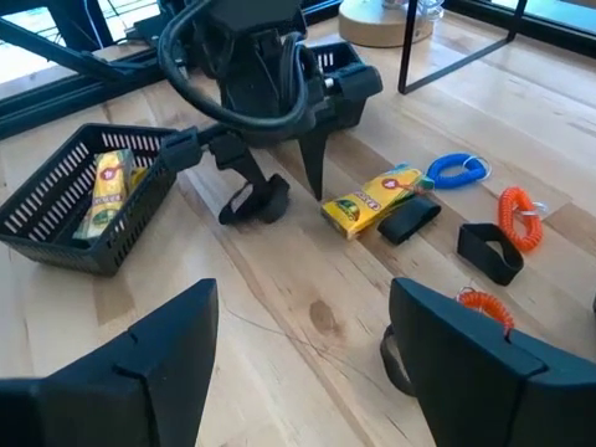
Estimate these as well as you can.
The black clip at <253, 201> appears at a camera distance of 36.2 centimetres.
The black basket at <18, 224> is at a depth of 33.2 centimetres.
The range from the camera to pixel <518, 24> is 55.7 centimetres.
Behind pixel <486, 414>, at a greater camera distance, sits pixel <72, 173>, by 31.5 centimetres.
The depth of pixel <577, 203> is 35.3 centimetres.
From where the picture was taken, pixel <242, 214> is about 35.6 centimetres away.
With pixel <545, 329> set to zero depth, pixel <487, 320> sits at -19.9 centimetres.
